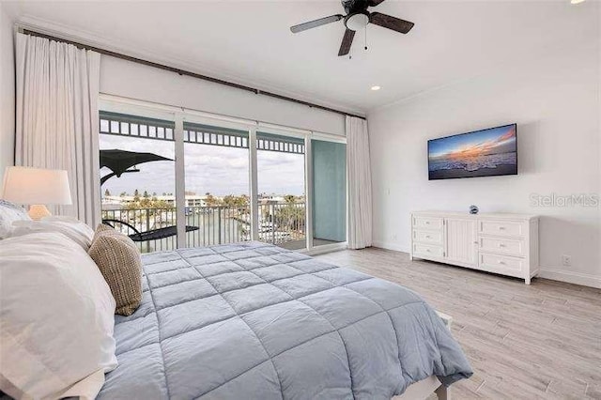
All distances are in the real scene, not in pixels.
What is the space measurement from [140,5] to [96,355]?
2918mm

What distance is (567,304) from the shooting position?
103 inches

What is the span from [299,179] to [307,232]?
973 millimetres

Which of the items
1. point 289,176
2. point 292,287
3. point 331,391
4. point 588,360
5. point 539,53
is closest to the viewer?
point 331,391

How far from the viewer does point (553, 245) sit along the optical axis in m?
3.37

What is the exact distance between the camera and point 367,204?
554 cm

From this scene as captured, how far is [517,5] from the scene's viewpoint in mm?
2516

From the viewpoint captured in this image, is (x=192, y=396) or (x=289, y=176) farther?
(x=289, y=176)

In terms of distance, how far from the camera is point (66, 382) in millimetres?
653

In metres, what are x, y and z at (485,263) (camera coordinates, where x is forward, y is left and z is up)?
(3.56, -2.40, -0.82)

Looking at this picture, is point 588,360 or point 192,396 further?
point 588,360

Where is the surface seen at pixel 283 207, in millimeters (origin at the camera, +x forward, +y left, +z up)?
(5172, 327, -132)

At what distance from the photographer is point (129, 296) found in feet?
3.77

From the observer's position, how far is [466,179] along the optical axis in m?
4.18

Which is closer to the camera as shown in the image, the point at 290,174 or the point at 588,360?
the point at 588,360

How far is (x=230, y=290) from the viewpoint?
1383 millimetres

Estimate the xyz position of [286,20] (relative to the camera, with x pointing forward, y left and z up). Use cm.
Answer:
(270, 13, 176)

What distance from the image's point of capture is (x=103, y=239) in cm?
121

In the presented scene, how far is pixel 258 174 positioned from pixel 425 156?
9.34ft

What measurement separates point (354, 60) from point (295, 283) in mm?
3115

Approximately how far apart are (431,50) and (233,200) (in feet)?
11.1

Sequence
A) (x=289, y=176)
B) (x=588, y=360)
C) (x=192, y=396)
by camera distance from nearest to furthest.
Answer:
(x=192, y=396) → (x=588, y=360) → (x=289, y=176)

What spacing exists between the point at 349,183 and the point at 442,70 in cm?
234
